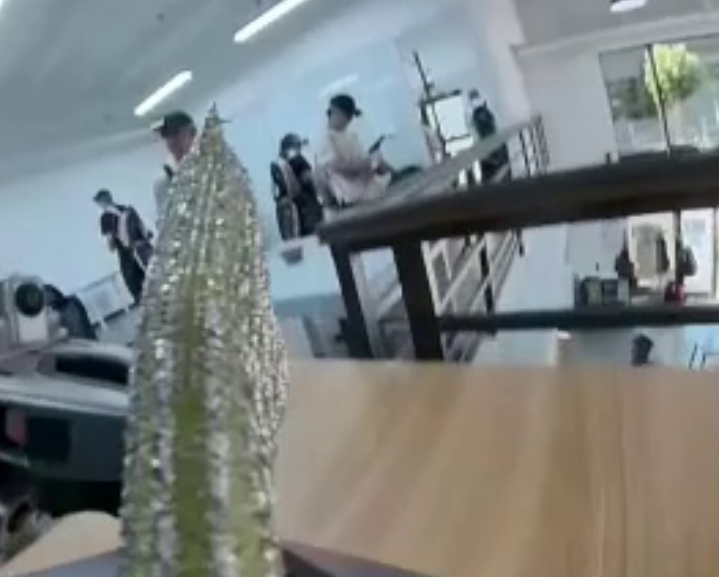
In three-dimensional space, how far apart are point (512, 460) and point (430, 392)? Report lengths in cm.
It comes to 21 centimeters.
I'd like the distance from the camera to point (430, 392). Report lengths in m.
0.69 meters.
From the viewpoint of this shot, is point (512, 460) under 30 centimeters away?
No.
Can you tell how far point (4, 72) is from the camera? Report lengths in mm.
3467 millimeters, roughly.
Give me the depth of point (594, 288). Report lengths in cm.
Close to 715 centimeters.
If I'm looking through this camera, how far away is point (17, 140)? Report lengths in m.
4.23 meters.
